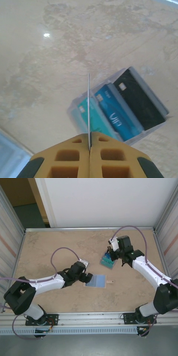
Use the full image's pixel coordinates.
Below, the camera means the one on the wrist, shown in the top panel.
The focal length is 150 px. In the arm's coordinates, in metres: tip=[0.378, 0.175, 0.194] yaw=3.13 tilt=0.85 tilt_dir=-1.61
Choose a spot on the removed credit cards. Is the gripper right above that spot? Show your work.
Removed credit cards: pixel (120, 107)
Going straight down, the gripper lands at: (89, 144)
Gap right in the image ≈ 0.046 m
Gap up in the image ≈ 0.051 m
Image right, in the arm's axes = (cos(yaw), sin(yaw)) = (cos(3.13), sin(3.13)) = (-1.000, 0.012)
Image up, in the arm's axes = (-sin(yaw), cos(yaw)) = (-0.012, -1.000)
Move = gap right * image right + gap up * image up = 0.046 * (-1.000, 0.012) + 0.051 * (-0.012, -1.000) = (-0.047, -0.050) m
Target = tip + move = (0.378, 0.175) + (-0.047, -0.050) = (0.331, 0.125) m
Distance to move = sqrt((-0.047)^2 + (-0.050)^2) = 0.069 m
Lined up (within 0.02 m)? 0.069 >= 0.02, so no
